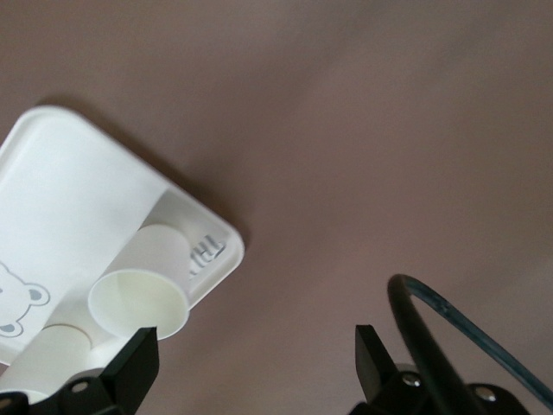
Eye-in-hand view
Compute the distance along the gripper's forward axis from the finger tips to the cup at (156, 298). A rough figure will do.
0.11 meters

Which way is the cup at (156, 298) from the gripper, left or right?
left

